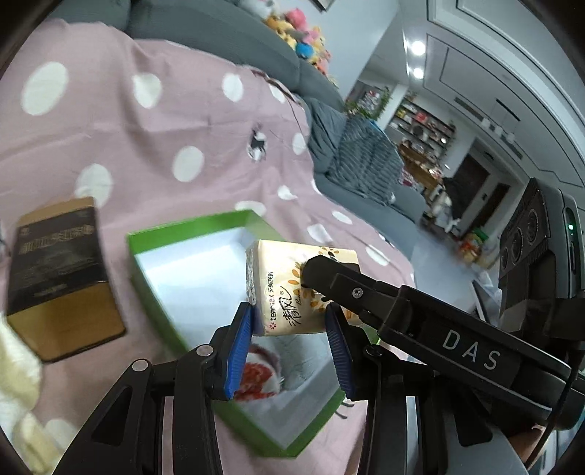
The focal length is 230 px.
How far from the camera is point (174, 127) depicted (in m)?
0.32

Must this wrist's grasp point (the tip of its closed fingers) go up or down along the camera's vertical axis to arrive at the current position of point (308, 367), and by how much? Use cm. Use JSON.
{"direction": "down", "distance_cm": 9.0}

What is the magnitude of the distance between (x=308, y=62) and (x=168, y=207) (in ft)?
3.01

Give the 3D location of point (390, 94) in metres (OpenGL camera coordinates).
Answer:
(1.922, 2.968, -3.224)

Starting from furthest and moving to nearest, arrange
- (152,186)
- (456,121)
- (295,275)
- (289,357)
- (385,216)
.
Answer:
(456,121), (385,216), (152,186), (289,357), (295,275)

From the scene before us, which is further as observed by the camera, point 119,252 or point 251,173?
point 251,173

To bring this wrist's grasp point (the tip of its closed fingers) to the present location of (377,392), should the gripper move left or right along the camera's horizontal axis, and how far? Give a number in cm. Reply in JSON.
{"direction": "right", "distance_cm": 2.7}

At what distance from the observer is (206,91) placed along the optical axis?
33.0 cm

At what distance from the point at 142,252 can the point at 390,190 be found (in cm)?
121.1

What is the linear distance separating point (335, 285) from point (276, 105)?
582 mm

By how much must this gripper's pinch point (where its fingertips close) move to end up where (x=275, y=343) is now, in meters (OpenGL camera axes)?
(-0.015, -0.068, -0.105)

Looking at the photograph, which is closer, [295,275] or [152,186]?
[295,275]

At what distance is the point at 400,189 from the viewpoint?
3.839 feet

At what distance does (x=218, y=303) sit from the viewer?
27.8cm

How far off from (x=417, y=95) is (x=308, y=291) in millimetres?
4850

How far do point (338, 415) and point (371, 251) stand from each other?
42.0 cm

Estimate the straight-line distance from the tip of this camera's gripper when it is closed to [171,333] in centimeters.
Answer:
11.6

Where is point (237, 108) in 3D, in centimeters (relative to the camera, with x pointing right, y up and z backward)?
(-11.2, 30.8, -40.9)

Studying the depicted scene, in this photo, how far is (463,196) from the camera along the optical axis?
2.52 metres

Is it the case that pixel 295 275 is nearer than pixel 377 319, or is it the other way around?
pixel 377 319

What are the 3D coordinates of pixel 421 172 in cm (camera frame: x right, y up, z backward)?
(182.2, 108.6, -261.5)

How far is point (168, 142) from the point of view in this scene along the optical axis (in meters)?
0.32

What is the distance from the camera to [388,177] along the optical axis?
1116 mm

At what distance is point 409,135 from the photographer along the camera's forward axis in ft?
11.42

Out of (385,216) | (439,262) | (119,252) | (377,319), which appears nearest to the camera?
(377,319)

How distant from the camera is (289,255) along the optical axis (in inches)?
4.82
